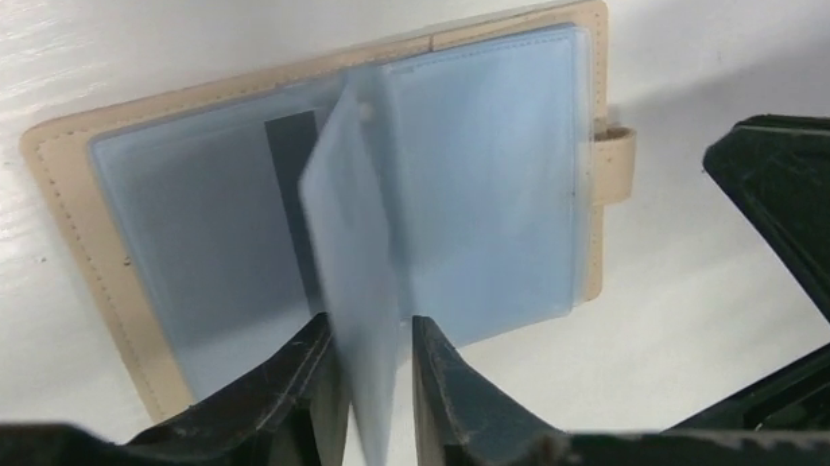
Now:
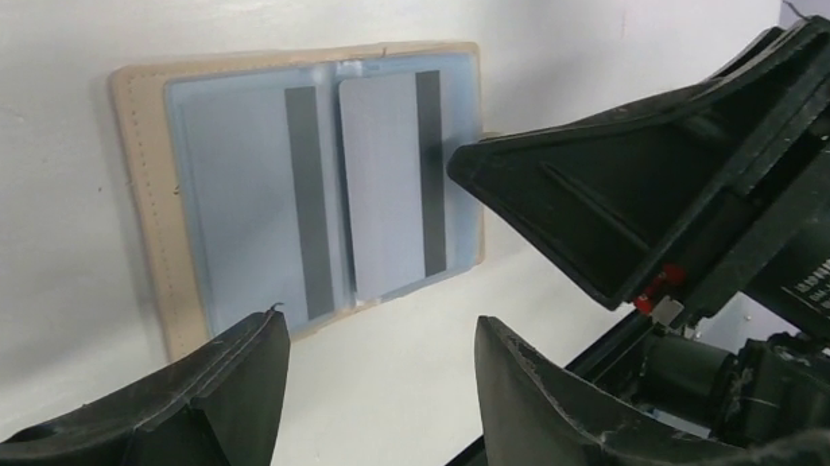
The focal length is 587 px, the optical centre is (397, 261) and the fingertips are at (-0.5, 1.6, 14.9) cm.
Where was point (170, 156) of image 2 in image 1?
[110, 225]
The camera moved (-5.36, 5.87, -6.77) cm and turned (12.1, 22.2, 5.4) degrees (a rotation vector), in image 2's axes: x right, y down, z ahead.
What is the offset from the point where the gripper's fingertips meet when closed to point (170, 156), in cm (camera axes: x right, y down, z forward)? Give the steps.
In image 1: (110, 225)
Lens distortion: small
Corrected for the turn = (110, 225) rotated by (-12.1, -22.2, -5.4) degrees = (-267, 412)
Disparity in x = -267 - 170 = -437 px
Pixels from centre = -267 - 397 = -664 px
Depth = (focal length * move right - pixels from centre * move ahead) / disparity = (587 * (-5.36) - (-664) * (-6.77)) / (-437) = (-3146.32 - 4495.28) / (-437) = -7641.6 / (-437) = 17.5 cm
Right of the camera = (x - centre x) * depth / focal length = (170 - 397) * 17.5 / 587 = -6.8 cm
Down from the camera = (y - centre y) * depth / focal length = (156 - 261) * 17.5 / 587 = -3.1 cm
Offset = (right, down, depth) - fingertips = (-6.8, -3.1, 17.5) - (-0.5, 1.6, 14.9) = (-6.3, -4.7, 2.6) cm
Between the fingers? no
